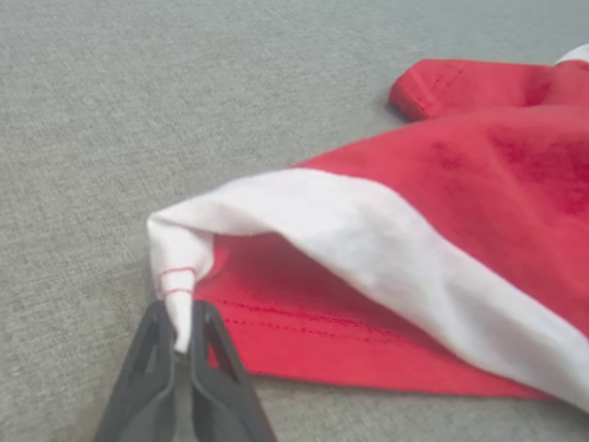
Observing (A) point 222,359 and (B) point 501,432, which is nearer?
(A) point 222,359

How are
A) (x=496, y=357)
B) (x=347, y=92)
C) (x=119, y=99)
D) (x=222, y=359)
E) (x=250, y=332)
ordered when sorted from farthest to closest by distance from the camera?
(x=347, y=92)
(x=119, y=99)
(x=496, y=357)
(x=250, y=332)
(x=222, y=359)

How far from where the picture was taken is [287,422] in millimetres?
105

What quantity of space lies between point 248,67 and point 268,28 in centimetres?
4.4

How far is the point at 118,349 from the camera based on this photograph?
99 millimetres

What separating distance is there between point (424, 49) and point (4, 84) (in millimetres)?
211

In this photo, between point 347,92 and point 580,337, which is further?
point 347,92

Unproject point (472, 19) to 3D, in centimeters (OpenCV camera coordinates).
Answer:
(11.1, -12.8, 32.7)

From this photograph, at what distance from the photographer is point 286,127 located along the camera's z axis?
0.578 ft

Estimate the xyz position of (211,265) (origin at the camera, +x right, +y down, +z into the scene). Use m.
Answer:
(-0.020, 0.011, 0.107)

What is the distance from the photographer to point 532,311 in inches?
4.83

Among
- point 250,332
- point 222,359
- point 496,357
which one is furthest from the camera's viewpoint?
point 496,357

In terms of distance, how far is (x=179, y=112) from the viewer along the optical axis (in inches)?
6.36

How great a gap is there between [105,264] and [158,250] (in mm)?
24

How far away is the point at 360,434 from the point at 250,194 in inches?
2.48

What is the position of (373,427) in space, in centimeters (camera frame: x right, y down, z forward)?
(1.9, 5.0, 11.4)

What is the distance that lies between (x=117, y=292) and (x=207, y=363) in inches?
1.57

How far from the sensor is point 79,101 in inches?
5.84

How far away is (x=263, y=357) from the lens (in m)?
0.107

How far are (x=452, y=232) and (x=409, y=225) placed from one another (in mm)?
18

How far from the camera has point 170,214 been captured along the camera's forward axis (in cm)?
10.0

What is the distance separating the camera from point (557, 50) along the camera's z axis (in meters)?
0.336
